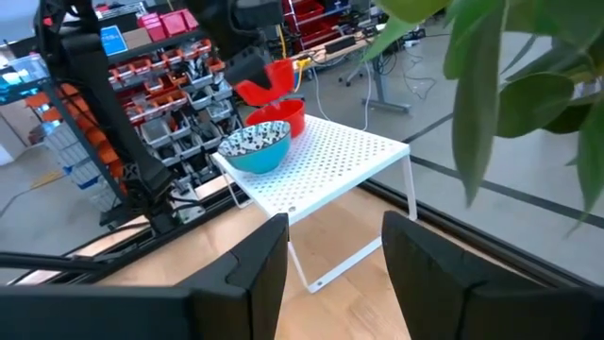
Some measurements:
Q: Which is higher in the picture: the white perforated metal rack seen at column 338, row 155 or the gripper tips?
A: In the picture, the white perforated metal rack seen at column 338, row 155 appears higher than the gripper tips.
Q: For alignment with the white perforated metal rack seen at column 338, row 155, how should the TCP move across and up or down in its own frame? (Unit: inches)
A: In the end effector's frame, pointing the fingers straight at the white perforated metal rack seen at column 338, row 155 calls for a shift of 1.6 inches to the right and 3.4 inches down.
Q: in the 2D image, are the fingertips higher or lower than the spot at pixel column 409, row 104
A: The fingertips are lower in the 2D image.
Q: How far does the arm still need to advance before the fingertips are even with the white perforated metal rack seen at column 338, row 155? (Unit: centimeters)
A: 35.3 centimeters from the fingertips.
